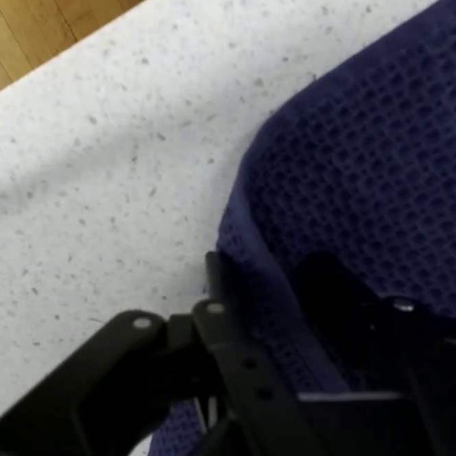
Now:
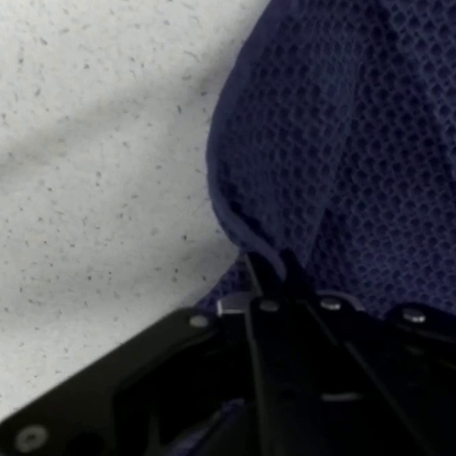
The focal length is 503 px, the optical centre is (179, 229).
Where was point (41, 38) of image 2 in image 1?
[159, 134]
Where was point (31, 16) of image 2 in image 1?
[148, 111]
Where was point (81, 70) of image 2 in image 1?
[204, 165]
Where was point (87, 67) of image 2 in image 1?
[212, 161]
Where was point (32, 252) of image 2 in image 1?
hidden
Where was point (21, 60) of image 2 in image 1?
[135, 158]
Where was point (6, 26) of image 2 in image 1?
[119, 123]
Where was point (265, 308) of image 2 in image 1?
on the gripper
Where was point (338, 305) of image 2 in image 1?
on the gripper
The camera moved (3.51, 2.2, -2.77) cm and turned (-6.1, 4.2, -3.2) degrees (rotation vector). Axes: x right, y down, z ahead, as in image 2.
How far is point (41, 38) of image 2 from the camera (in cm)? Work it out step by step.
Match in image 1: (159, 134)
Lens distortion: small
With the camera's turn undone = (159, 134) rotated by (6.1, -4.2, 3.2) degrees = (128, 74)
Disparity in x = 128 - 41 = 87 px
Pixels from centre = 128 - 179 = -51 px
Depth = (focal length × move right - pixels from centre × move ahead) / disparity = (503 × 3.51 - (-51) × (-2.77)) / 87 = (1765.53 - 141.27) / 87 = 1624.26 / 87 = 18.7 cm
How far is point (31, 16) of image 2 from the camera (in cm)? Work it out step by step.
Match in image 1: (148, 111)
Lens distortion: small
With the camera's turn undone = (148, 111) rotated by (6.1, -4.2, 3.2) degrees = (118, 49)
Disparity in x = 118 - 31 = 87 px
Pixels from centre = 118 - 179 = -61 px
Depth = (focal length × move right - pixels from centre × move ahead) / disparity = (503 × 3.51 - (-61) × (-2.77)) / 87 = (1765.53 - 168.97) / 87 = 1596.56 / 87 = 18.4 cm
